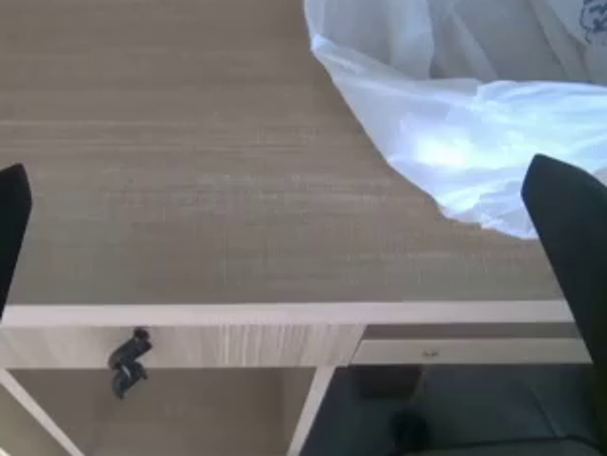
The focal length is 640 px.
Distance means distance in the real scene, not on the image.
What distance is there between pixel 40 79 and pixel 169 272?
176mm

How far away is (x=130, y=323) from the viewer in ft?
1.162

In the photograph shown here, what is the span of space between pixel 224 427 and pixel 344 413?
0.224m

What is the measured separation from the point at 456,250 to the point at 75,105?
0.840 feet

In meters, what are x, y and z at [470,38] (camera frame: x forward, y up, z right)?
(0.475, 0.133, 0.116)

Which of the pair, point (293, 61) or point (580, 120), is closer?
point (580, 120)

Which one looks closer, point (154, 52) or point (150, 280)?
point (150, 280)

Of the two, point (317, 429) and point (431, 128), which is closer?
point (431, 128)

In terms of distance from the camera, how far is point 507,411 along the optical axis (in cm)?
107.0

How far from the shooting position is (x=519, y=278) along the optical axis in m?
0.384

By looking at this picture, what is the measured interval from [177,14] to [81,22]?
7.1cm

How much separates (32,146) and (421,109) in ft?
0.773

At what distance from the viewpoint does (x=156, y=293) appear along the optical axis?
350 millimetres

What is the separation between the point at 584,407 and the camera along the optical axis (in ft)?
3.582

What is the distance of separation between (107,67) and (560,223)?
1.240 ft

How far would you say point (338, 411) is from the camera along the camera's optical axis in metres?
1.044

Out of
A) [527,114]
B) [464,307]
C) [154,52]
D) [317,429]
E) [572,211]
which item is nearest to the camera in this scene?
[572,211]

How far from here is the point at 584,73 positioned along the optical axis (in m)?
0.456

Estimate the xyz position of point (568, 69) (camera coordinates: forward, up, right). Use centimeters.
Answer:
(46.8, 10.8, 17.9)

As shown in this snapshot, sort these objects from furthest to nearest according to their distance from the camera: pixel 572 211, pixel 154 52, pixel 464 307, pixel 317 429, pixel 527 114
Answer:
pixel 317 429 → pixel 154 52 → pixel 464 307 → pixel 527 114 → pixel 572 211

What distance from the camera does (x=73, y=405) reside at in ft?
2.483

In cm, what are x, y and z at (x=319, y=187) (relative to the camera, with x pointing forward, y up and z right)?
(40.1, 2.4, 0.9)

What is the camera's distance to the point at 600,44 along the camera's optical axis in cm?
44.5
